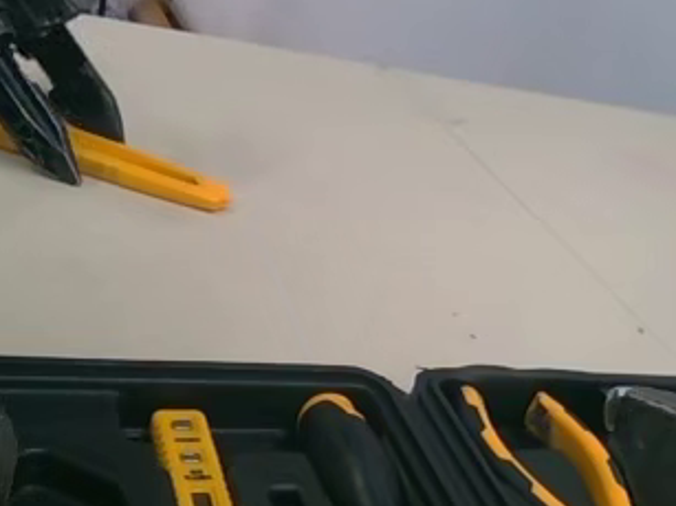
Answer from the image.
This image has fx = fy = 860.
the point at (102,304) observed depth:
0.34 m
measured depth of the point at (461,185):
0.58 m
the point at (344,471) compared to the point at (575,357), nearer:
the point at (344,471)
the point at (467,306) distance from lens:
0.43 m
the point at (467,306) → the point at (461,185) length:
0.16 m
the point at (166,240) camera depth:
0.40 m
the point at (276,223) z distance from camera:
0.45 m
